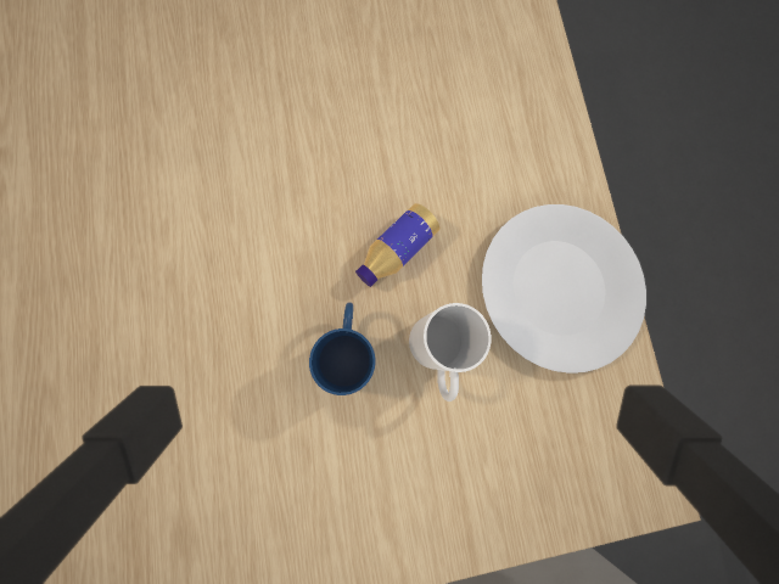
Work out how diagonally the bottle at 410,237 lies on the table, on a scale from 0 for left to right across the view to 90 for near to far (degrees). 46 deg
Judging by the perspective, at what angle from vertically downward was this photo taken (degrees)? 11 deg
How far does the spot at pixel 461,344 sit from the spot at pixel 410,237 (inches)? 7 inches
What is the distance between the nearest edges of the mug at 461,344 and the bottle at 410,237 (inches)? 3 inches
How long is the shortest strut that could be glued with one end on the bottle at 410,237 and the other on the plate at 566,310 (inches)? 3 inches
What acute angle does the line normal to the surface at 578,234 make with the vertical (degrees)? 17 deg
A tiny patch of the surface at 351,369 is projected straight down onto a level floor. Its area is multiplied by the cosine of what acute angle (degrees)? 0 deg
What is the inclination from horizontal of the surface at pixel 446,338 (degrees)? 0 deg
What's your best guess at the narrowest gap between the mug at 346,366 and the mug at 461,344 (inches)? 2 inches
